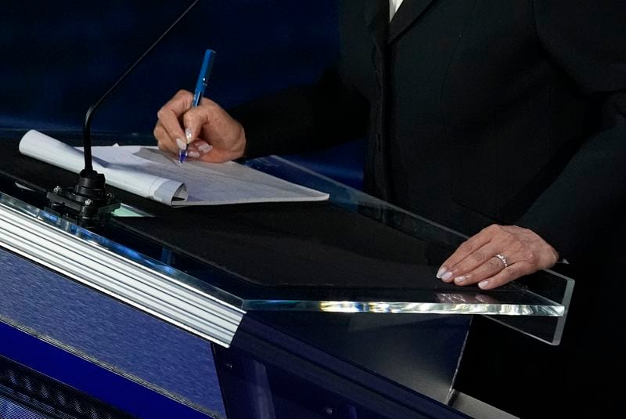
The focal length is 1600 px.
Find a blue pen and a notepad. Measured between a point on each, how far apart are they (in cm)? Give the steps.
Blue pen: pixel (200, 88), depth: about 196.6 cm
Notepad: pixel (170, 175), depth: about 181.6 cm
Difference across the image: about 11.1 cm
Depth difference = 196.6 - 181.6 = 15.0 cm
Straight-line distance = sqrt(difference across the image^2 + depth difference^2) = sqrt(11.1^2 + 15.0^2) = 18.7 cm
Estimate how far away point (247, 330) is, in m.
1.431
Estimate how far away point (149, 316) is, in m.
1.466
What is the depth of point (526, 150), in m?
1.943
